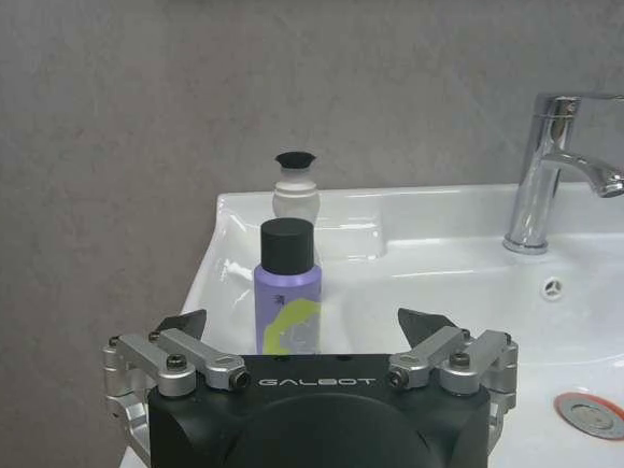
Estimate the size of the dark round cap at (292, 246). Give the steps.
Actual span ≈ 3.4 cm
Opposite edges: (261, 246), (313, 246)
Span in pixels = 313 - 261 = 52 px
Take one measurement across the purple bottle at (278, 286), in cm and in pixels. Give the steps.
Actual span ≈ 4.4 cm
Opposite edges: (254, 286), (320, 286)
Span in pixels = 320 - 254 = 66 px
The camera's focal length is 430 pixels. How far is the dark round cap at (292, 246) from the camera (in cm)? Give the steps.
Depth = focal length × actual span / span in pixels = 430 × 3.4 / 52 = 28.1 cm
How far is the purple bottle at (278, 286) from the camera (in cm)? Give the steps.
Depth = focal length × actual span / span in pixels = 430 × 4.4 / 66 = 28.7 cm
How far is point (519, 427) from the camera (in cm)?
41.6
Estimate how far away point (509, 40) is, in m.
0.519
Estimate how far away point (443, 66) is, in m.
0.527
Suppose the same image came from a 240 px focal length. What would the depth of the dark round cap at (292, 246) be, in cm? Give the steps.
Depth = focal length × actual span / span in pixels = 240 × 3.4 / 52 = 15.7 cm
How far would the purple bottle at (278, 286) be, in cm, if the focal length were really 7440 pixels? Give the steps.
Depth = focal length × actual span / span in pixels = 7440 × 4.4 / 66 = 496.0 cm
